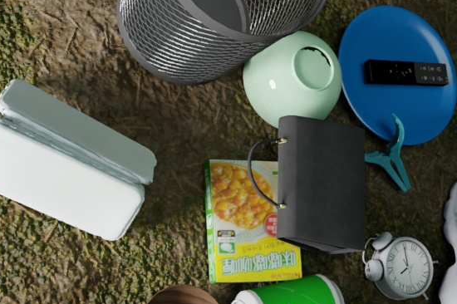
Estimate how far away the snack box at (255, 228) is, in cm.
104.8
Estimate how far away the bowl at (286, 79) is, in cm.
108.9
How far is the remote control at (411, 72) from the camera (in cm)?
117.9
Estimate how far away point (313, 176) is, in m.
0.992
